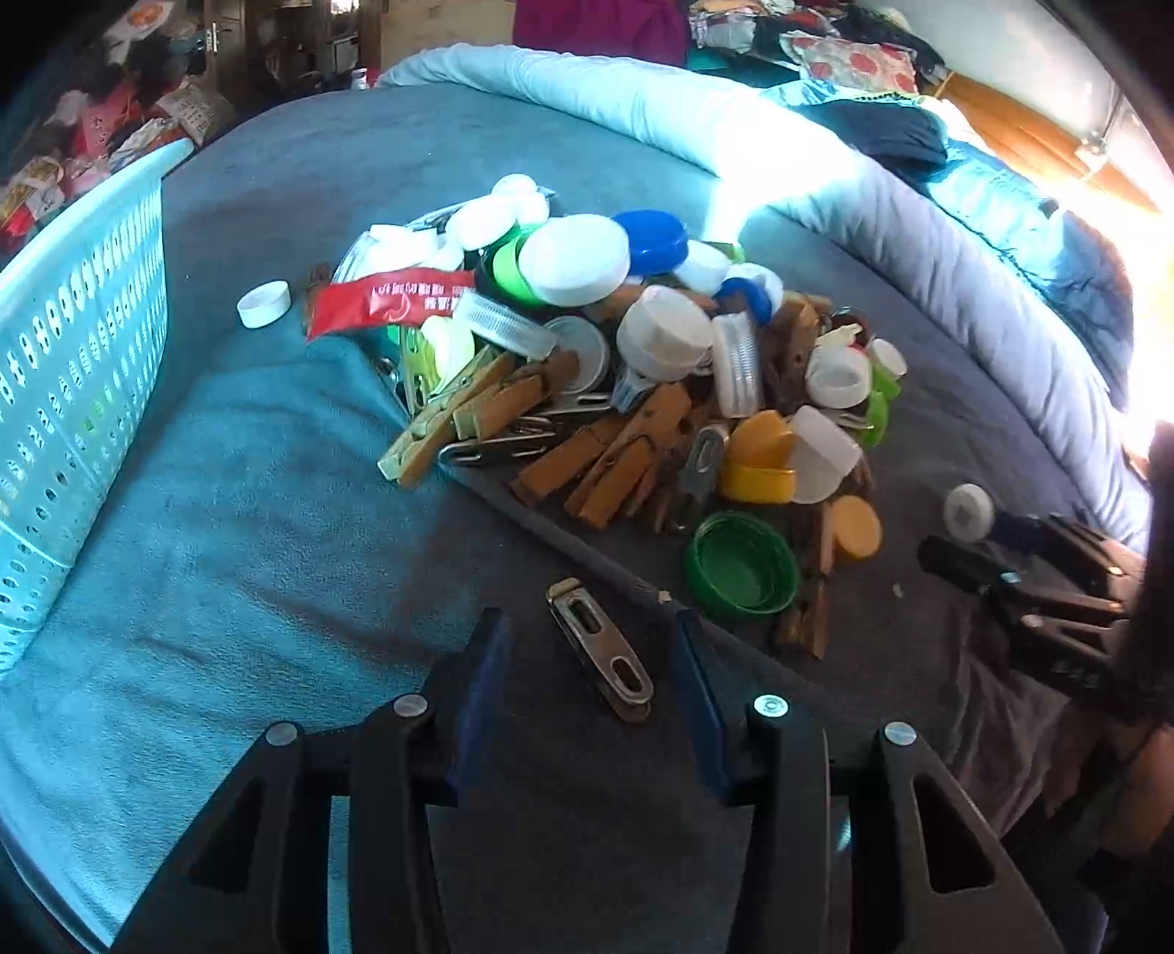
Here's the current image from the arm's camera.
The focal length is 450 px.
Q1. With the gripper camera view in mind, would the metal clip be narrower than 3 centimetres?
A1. Yes

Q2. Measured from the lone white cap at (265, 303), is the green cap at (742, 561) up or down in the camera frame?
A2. Down

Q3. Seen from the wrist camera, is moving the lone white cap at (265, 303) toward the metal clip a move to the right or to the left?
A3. Right

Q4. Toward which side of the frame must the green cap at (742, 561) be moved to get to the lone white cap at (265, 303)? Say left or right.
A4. Left

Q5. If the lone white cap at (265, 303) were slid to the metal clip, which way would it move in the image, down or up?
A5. Down

